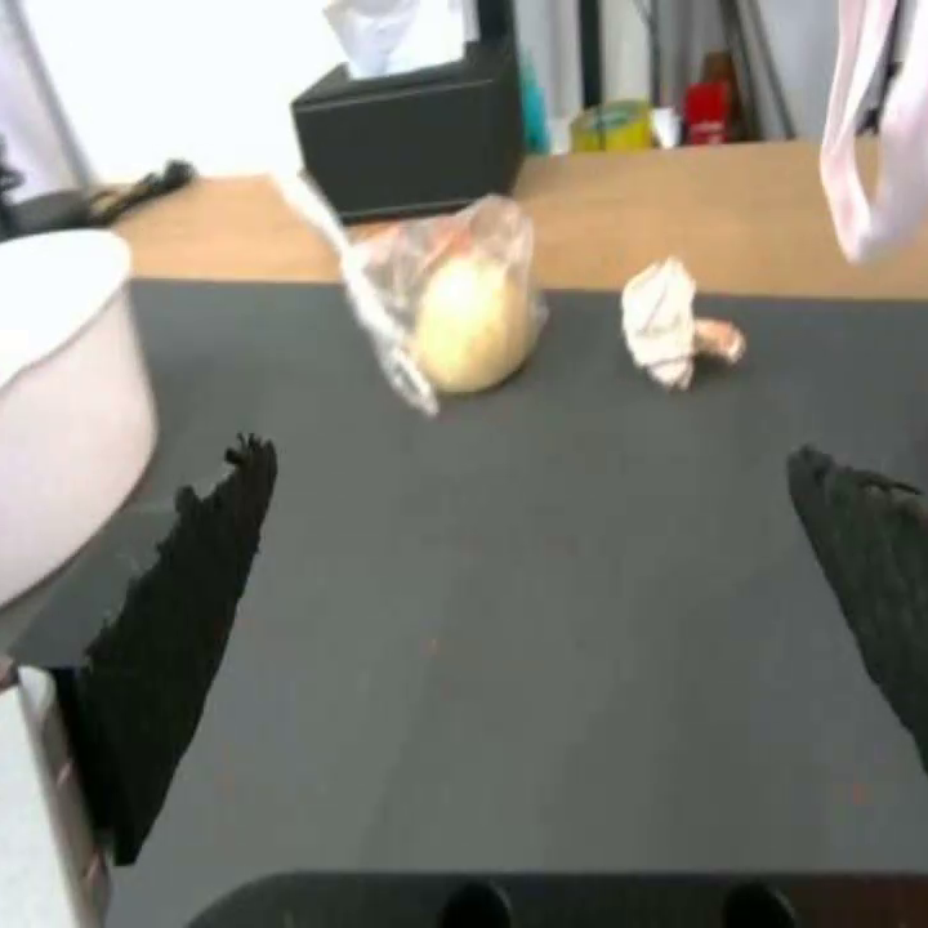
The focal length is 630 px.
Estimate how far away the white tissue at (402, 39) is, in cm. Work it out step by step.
Actual size: about 12.4 cm
Edges: (339, 39), (464, 39)
Size in pixels = 464 - 339 = 125 px
Distance from the camera = focal length * actual size / size in pixels = 630 * 12.4 / 125 = 62.5 cm
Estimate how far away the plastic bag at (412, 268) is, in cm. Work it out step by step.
Actual size: about 10.9 cm
Edges: (351, 303), (518, 209)
Size in pixels = sqrt((518 - 351)^2 + (303 - 209)^2) = 192 px
Distance from the camera = focal length * actual size / size in pixels = 630 * 10.9 / 192 = 35.8 cm
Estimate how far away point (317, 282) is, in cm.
54.5
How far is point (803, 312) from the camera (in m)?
0.398
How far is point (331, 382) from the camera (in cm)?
42.2
